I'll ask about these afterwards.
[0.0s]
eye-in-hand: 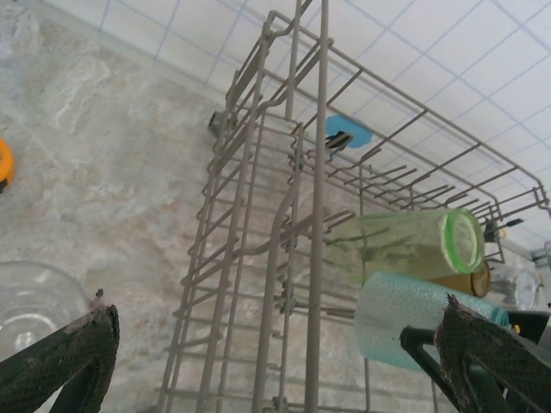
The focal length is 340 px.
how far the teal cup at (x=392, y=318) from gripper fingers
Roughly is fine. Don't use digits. two hundred eleven millimetres
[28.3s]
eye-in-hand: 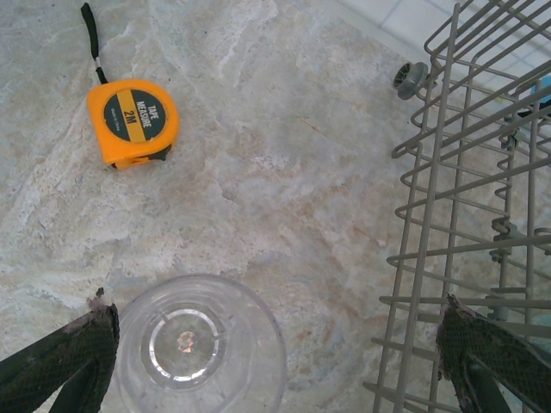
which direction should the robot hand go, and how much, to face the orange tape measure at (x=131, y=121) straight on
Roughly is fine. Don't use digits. left one hundred two millimetres; up nineteen millimetres
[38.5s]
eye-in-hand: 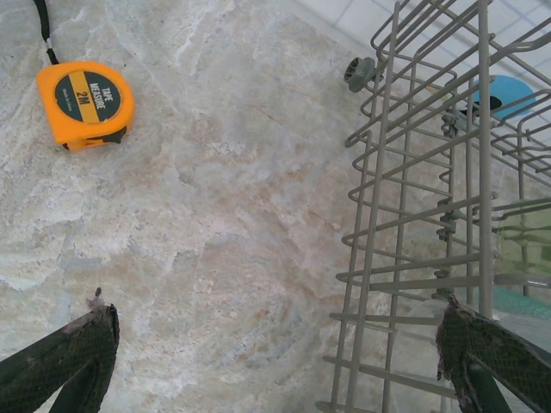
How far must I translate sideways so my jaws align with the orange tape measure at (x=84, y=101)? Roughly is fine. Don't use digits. left one hundred thirty-four millimetres
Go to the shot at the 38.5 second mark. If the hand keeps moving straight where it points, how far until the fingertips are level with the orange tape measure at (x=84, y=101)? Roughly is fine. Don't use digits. one hundred seventy millimetres
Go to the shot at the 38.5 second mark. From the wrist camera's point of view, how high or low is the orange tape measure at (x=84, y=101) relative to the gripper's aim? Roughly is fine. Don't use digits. up thirty-two millimetres
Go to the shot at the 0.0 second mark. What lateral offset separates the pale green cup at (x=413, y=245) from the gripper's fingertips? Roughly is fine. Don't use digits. right one hundred thirty-four millimetres
